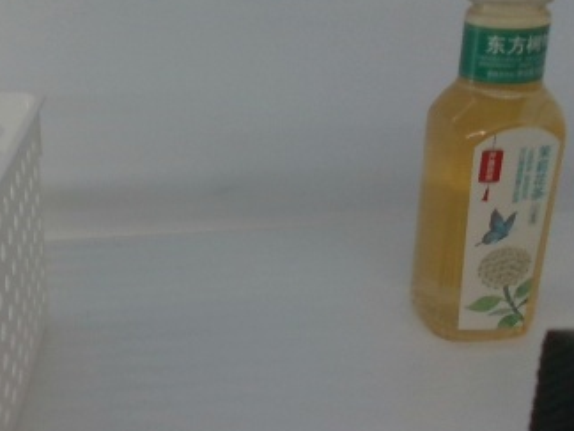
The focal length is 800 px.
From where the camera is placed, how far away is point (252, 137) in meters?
0.611

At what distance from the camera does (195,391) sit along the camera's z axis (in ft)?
1.415

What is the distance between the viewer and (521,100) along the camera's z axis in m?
0.414

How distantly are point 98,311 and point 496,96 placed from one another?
10.47 inches

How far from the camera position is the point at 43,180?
59.8cm

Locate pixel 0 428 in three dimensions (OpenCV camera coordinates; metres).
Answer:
(-0.133, 0.099, 0.362)

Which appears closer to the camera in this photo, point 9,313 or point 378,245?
point 9,313

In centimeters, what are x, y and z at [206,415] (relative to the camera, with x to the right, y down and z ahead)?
(-4.2, 10.4, 41.4)

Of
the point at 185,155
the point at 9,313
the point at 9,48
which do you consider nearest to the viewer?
the point at 9,313

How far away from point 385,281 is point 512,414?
0.135 m

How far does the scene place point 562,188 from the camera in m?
0.672

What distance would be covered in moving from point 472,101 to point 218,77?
222 mm

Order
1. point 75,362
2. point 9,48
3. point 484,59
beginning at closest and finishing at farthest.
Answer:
point 484,59, point 75,362, point 9,48

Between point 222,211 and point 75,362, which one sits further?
point 222,211

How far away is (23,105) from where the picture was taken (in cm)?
41.8

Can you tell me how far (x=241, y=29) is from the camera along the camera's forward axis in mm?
573

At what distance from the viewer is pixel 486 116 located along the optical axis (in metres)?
0.416

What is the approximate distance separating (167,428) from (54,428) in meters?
0.059

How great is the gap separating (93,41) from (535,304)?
1.106ft

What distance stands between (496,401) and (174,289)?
207 millimetres

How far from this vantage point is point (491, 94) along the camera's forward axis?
416mm

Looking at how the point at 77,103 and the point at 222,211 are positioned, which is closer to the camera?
the point at 77,103

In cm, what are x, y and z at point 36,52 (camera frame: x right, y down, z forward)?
(-17.8, -11.6, 55.4)
